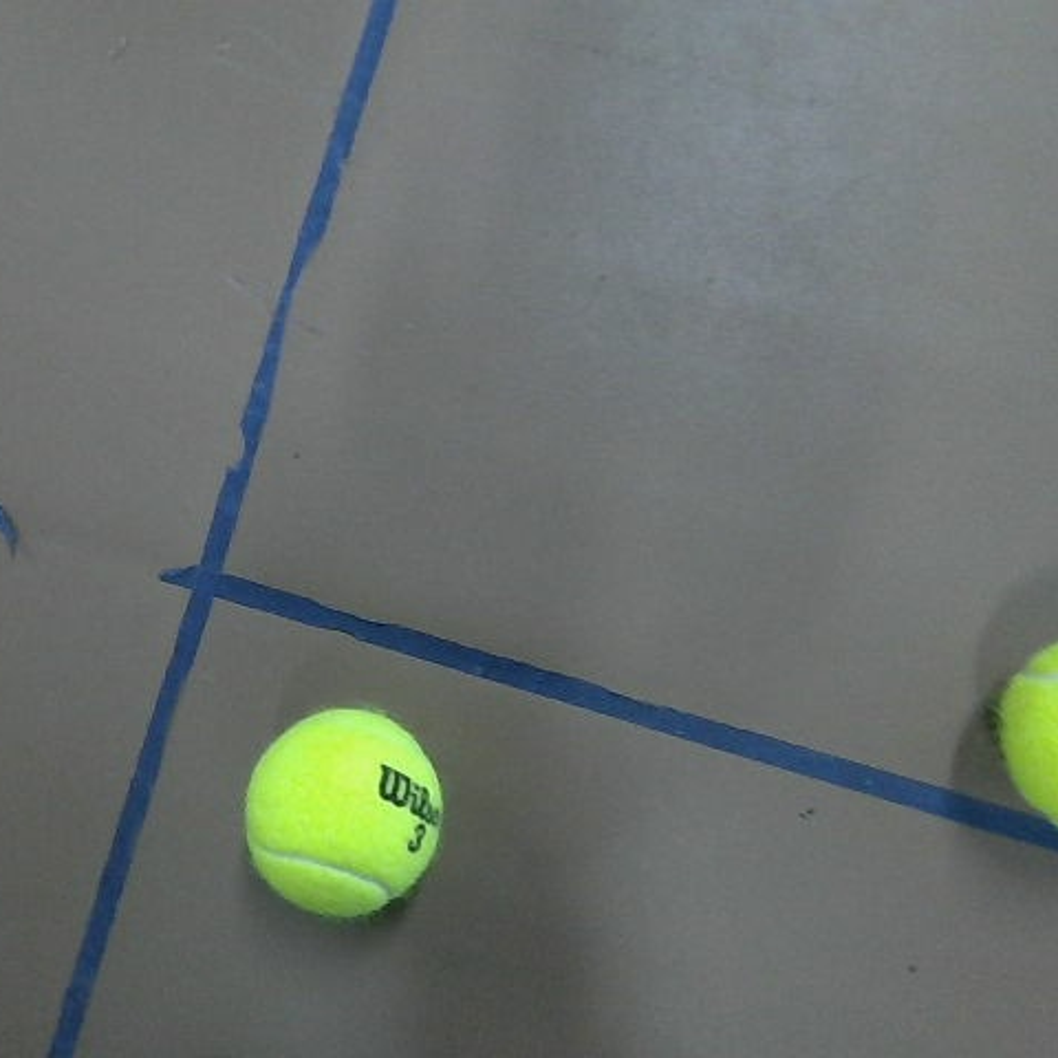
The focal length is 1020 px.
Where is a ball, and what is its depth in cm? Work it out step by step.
Pixel: (344, 787)
Edge pixels: (343, 708), (343, 918)
Size in the image = 918 - 708 = 210 px
Physical size ≈ 6.9 cm
Depth = focal length × physical size / size in the image = 1020 × 6.9 / 210 = 33.5 cm
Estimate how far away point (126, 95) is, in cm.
42.1
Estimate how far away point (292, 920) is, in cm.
39.1
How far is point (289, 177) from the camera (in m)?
0.411
